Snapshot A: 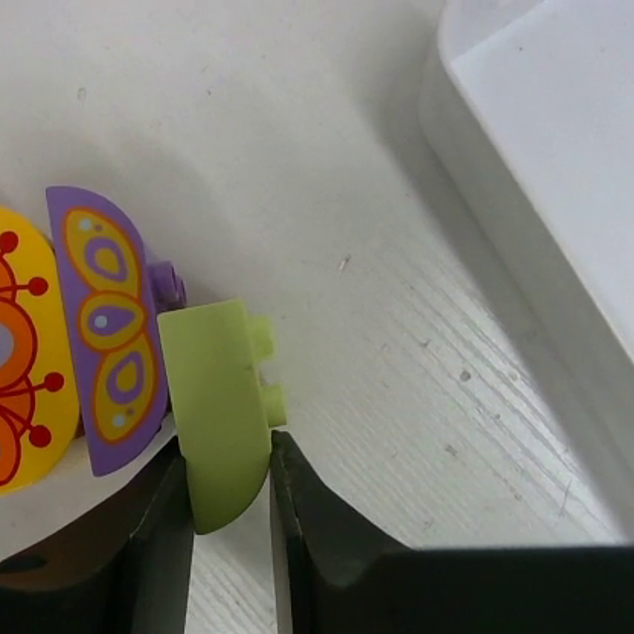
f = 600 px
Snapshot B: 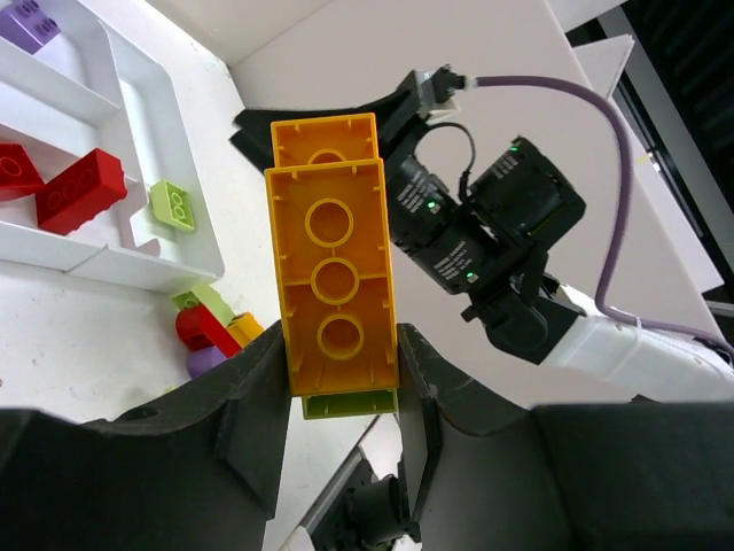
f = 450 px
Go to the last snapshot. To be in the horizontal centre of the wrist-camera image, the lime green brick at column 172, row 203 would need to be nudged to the right.
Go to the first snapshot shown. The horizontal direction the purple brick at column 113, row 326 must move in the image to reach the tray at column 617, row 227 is right.
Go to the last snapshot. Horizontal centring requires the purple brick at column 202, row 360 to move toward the right.
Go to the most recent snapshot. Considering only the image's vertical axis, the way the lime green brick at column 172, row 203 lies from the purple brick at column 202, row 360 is up.
